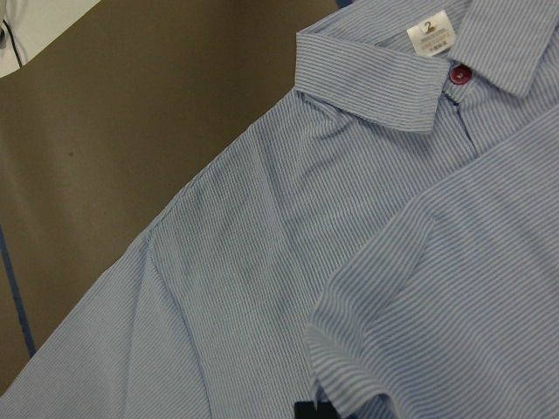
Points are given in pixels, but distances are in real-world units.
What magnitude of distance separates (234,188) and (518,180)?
0.635 ft

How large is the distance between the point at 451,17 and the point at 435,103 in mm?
64

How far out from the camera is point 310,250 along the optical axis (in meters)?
0.29

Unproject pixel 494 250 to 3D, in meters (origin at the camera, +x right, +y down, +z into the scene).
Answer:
(0.130, 0.025, 0.244)

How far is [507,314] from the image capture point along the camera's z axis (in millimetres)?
240

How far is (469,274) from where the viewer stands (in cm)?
24.9

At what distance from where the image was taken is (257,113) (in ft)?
1.03

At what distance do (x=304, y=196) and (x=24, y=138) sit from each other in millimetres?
304

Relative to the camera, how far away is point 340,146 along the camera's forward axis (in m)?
0.28

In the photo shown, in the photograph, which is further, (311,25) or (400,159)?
(311,25)

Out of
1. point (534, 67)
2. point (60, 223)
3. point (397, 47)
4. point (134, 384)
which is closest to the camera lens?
point (534, 67)

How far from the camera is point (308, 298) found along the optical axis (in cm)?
28.5

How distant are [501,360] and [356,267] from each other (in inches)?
4.05

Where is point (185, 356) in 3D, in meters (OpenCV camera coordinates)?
(-0.076, 0.119, 0.323)

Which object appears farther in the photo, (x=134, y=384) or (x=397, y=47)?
(x=134, y=384)

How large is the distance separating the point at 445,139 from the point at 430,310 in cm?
10.9

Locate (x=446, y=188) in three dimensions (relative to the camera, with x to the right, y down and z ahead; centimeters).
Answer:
(10.5, -1.2, 25.6)

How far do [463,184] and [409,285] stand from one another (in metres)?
0.07

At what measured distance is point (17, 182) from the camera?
0.41 metres

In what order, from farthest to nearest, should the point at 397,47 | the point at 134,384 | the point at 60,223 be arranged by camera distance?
the point at 60,223 > the point at 134,384 > the point at 397,47

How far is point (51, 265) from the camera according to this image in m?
0.38

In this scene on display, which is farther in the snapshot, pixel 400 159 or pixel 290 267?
pixel 290 267

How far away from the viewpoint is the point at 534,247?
237 millimetres
